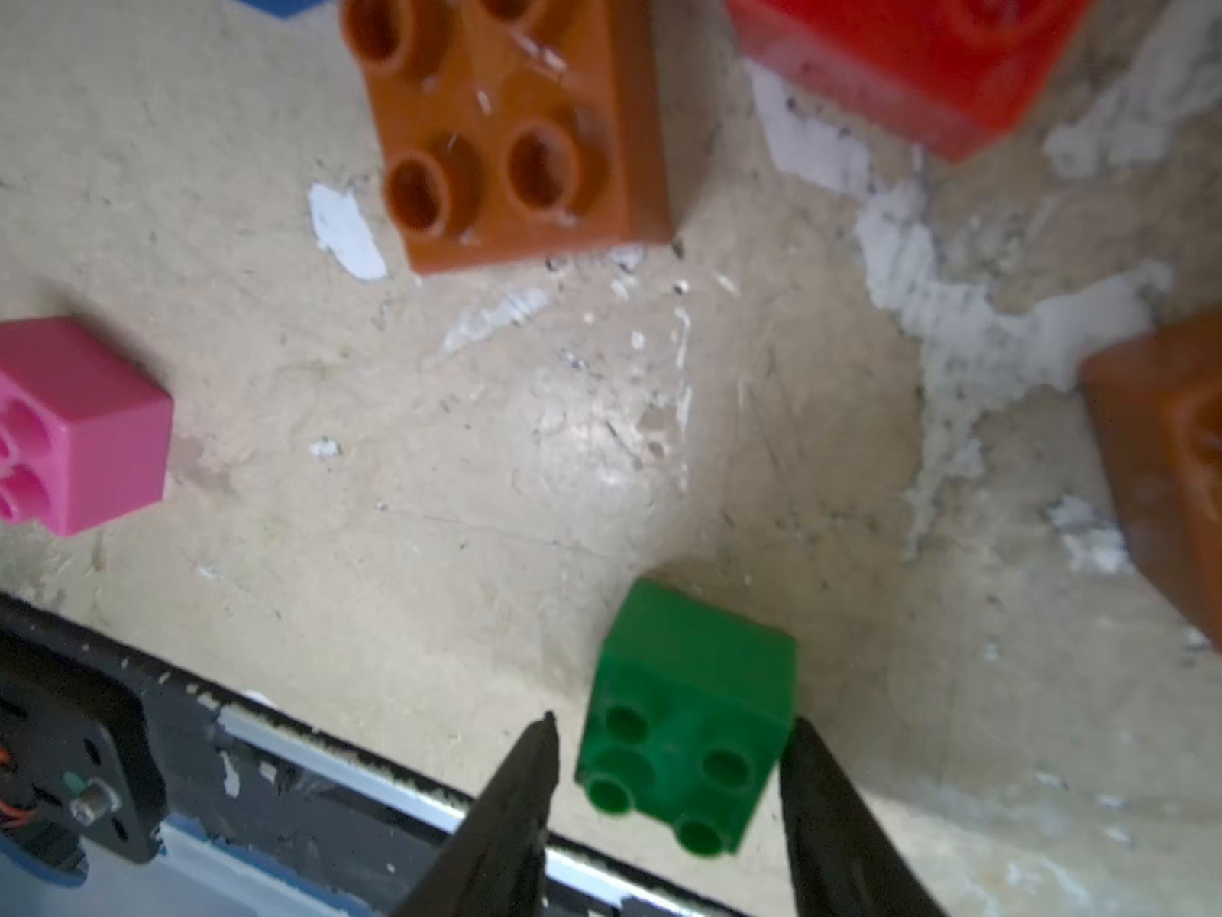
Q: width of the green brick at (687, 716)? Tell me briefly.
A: About 31 millimetres across.
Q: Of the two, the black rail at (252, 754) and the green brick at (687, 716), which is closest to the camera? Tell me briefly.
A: The green brick is in front.
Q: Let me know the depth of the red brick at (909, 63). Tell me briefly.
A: 49 millimetres from the camera.
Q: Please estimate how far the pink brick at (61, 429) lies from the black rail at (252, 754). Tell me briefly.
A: Around 107 millimetres, point to point.
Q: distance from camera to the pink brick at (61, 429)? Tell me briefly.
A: That's 101 millimetres.
